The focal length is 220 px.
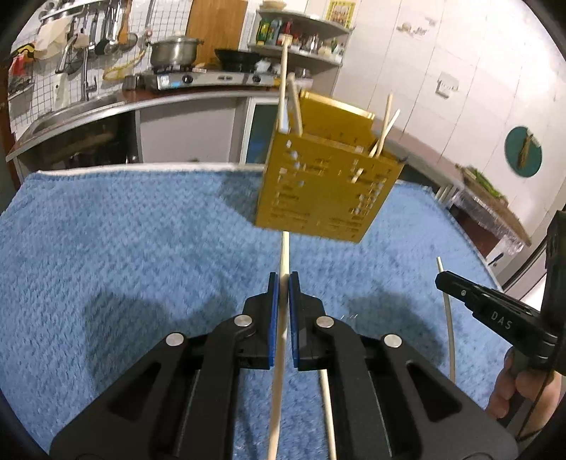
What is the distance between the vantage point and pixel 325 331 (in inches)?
2.82

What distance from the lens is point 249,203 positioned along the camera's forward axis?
0.313 meters

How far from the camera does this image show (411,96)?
45.57 inches

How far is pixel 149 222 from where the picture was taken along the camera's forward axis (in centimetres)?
24.0

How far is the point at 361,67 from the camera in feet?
4.246

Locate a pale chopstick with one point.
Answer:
[279, 354]

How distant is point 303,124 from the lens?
0.861 feet

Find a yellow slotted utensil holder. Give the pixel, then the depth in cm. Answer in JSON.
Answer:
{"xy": [325, 184], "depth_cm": 23.9}

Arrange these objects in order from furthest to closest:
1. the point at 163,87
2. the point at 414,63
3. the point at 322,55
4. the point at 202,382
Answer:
the point at 322,55
the point at 414,63
the point at 163,87
the point at 202,382

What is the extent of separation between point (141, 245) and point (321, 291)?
0.210 metres

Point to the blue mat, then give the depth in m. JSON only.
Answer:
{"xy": [124, 248], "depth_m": 0.202}

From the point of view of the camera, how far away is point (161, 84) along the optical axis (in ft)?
2.234

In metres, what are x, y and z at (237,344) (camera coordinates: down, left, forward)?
(0.041, 0.016, 0.067)

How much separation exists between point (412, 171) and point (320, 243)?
3.058 ft

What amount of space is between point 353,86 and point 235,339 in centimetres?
186.2

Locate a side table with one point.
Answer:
(475, 230)

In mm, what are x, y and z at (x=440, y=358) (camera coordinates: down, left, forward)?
(167, -197, 182)

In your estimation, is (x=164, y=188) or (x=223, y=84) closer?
(x=164, y=188)

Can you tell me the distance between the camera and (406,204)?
17.37 inches

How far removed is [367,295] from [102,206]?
1.227 feet

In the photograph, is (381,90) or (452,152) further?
(381,90)
